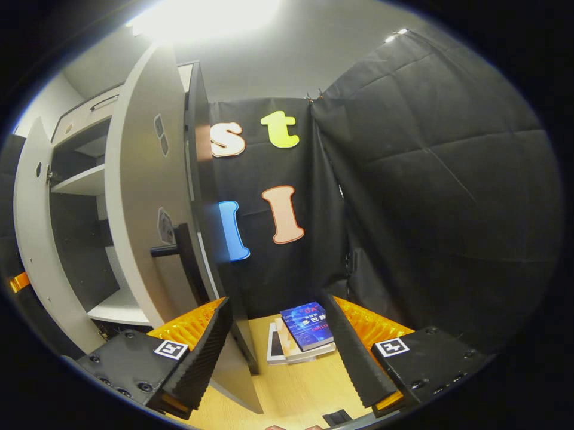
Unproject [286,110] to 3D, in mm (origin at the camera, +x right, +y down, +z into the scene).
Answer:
(2, -695, 979)

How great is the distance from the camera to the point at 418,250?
580 millimetres

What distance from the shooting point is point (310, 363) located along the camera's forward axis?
462 mm

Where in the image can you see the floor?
(301, 388)

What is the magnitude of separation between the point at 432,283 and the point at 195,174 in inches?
32.14

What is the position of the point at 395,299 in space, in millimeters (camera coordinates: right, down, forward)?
(501, 430, 698)

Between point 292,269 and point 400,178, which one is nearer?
point 400,178

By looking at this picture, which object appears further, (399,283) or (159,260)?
(399,283)

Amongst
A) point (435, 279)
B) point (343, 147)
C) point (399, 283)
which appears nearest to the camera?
point (435, 279)

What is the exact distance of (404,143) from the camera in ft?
1.756

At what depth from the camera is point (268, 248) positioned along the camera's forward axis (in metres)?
0.882

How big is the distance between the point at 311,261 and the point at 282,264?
0.163 meters

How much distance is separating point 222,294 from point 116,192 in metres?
0.303

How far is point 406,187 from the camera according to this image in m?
0.578

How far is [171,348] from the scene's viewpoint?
0.057m

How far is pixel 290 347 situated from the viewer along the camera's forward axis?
0.480m

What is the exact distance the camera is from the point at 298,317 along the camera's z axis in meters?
0.614

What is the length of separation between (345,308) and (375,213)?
0.733m
